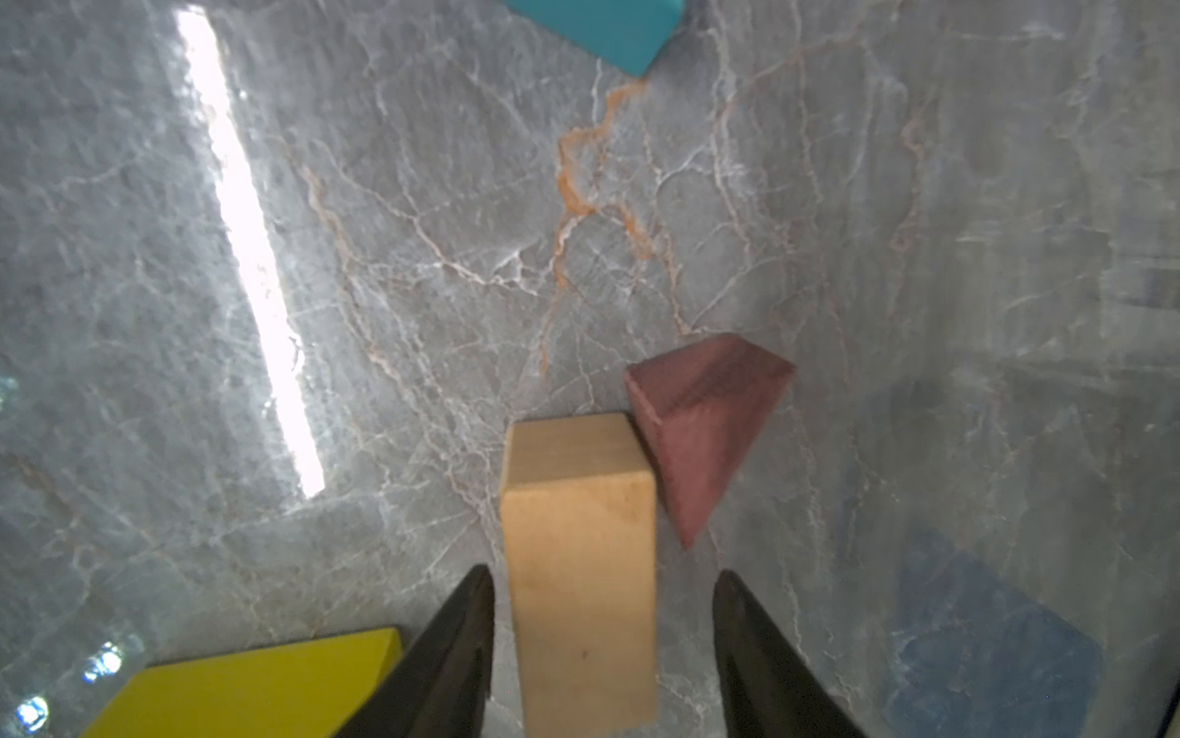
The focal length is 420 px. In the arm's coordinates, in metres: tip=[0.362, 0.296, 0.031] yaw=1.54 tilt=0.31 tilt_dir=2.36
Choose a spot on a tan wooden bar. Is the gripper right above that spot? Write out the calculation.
Tan wooden bar: at (579, 543)
Spot straight below the gripper: (600, 595)
Offset right in the image ≈ -0.007 m
Offset up in the image ≈ 0.022 m
Image right, in the arm's axes = (cos(yaw), sin(yaw)) = (cos(1.54), sin(1.54)) = (0.031, 1.000)
Image up, in the arm's axes = (-sin(yaw), cos(yaw)) = (-1.000, 0.031)
Move = offset right * image right + offset up * image up = -0.007 * (0.031, 1.000) + 0.022 * (-1.000, 0.031) = (-0.022, -0.006) m
Goal = tip + move = (0.362, 0.296) + (-0.022, -0.006) = (0.340, 0.290) m
Length of the move = sqrt((-0.022)^2 + (-0.006)^2) = 0.023 m
Lined up (within 0.02 m)? 0.023 >= 0.02, so no
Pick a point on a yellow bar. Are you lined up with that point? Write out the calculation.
Yellow bar: at (254, 682)
Spot straight below the gripper: (600, 595)
Offset right in the image ≈ -0.079 m
Offset up in the image ≈ -0.019 m
Image right, in the arm's axes = (cos(yaw), sin(yaw)) = (cos(1.54), sin(1.54)) = (0.031, 1.000)
Image up, in the arm's axes = (-sin(yaw), cos(yaw)) = (-1.000, 0.031)
Move = offset right * image right + offset up * image up = -0.079 * (0.031, 1.000) + (-0.019) * (-1.000, 0.031) = (0.017, -0.080) m
Goal = tip + move = (0.362, 0.296) + (0.017, -0.080) = (0.379, 0.216) m
Length of the move = sqrt(0.017^2 + (-0.080)^2) = 0.082 m
Lined up (within 0.02 m)? 0.082 >= 0.02, so no
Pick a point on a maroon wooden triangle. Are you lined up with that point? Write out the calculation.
Maroon wooden triangle: at (701, 435)
Spot straight below the gripper: (600, 595)
Offset right in the image ≈ 0.017 m
Offset up in the image ≈ 0.041 m
Image right, in the arm's axes = (cos(yaw), sin(yaw)) = (cos(1.54), sin(1.54)) = (0.031, 1.000)
Image up, in the arm's axes = (-sin(yaw), cos(yaw)) = (-1.000, 0.031)
Move = offset right * image right + offset up * image up = 0.017 * (0.031, 1.000) + 0.041 * (-1.000, 0.031) = (-0.040, 0.018) m
Goal = tip + move = (0.362, 0.296) + (-0.040, 0.018) = (0.322, 0.314) m
Length of the move = sqrt((-0.040)^2 + 0.018^2) = 0.044 m
Lined up (within 0.02 m)? 0.044 >= 0.02, so no
